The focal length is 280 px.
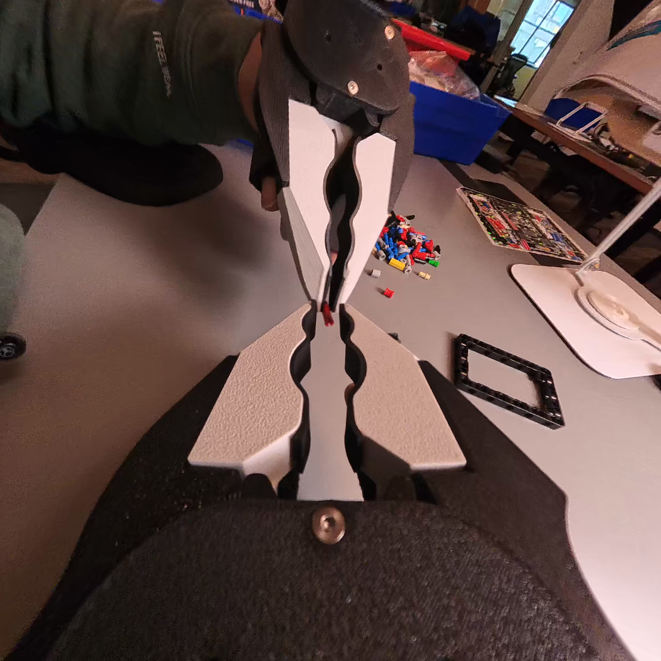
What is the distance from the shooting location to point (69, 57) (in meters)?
0.216

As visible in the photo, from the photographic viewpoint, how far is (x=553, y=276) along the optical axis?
14.60 inches

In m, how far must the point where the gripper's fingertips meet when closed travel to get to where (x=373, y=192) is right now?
0.068

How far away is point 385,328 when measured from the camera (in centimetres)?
24.0

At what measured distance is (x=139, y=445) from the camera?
67 millimetres

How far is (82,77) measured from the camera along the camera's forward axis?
22.6 centimetres

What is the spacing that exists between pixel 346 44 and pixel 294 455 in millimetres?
188

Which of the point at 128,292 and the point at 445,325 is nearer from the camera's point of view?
the point at 128,292

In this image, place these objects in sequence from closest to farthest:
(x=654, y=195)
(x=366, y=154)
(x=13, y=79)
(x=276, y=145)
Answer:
(x=276, y=145) < (x=366, y=154) < (x=13, y=79) < (x=654, y=195)

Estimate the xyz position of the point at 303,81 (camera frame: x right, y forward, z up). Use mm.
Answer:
(-13, 136, 122)

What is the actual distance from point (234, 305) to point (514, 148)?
2.573 meters

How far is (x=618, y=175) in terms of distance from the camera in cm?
124.9

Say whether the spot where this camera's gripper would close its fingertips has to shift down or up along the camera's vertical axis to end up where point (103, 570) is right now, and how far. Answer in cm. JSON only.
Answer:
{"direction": "down", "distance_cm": 5.5}

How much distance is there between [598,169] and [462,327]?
178.9 cm

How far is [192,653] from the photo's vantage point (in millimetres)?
37

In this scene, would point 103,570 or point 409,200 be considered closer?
point 103,570

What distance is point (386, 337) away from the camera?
10.6cm

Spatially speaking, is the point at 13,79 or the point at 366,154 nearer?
the point at 366,154

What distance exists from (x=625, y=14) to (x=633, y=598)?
2163mm

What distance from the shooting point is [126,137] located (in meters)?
0.277

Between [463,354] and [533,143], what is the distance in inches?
86.93

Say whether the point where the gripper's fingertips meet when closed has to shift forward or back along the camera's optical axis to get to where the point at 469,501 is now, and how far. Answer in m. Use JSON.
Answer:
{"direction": "back", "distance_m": 0.096}

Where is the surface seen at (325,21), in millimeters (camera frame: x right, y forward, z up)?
(-3, 134, 149)

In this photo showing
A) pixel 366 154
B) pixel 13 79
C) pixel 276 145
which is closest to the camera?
pixel 276 145

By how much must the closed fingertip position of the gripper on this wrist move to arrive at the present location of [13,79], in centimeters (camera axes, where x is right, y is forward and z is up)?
(-24.9, 6.5, 18.3)

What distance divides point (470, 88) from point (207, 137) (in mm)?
544

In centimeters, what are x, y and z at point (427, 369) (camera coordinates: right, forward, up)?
(3.2, 9.0, -1.3)
